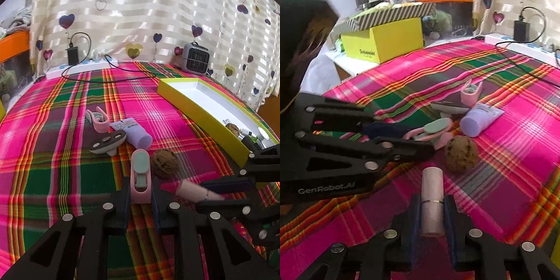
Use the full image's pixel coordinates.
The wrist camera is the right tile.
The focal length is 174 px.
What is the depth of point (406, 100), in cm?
23.3
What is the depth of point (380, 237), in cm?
7.5
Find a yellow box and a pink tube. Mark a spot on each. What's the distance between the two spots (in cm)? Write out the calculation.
Yellow box: pixel (386, 41), depth ≈ 33.1 cm
Pink tube: pixel (432, 193), depth ≈ 11.7 cm
Offset across the image ≈ 31.3 cm
Depth offset = 33.1 - 11.7 = 21.4 cm
Total distance = sqrt(offset across the image^2 + depth offset^2) = sqrt(31.3^2 + 21.4^2) = 37.9 cm
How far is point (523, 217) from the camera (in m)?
0.118
